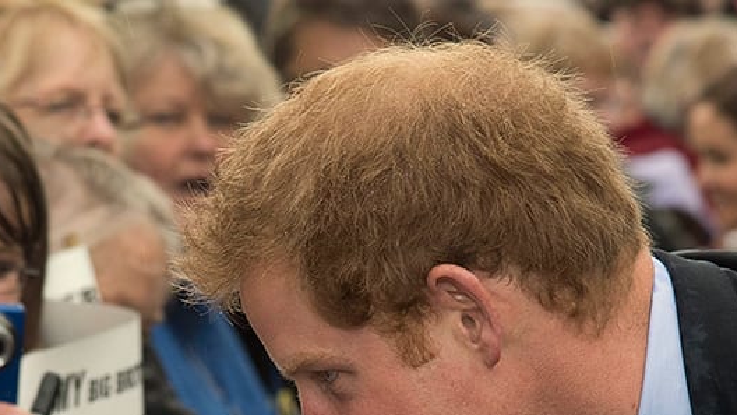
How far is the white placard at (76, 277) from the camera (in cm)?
403.5
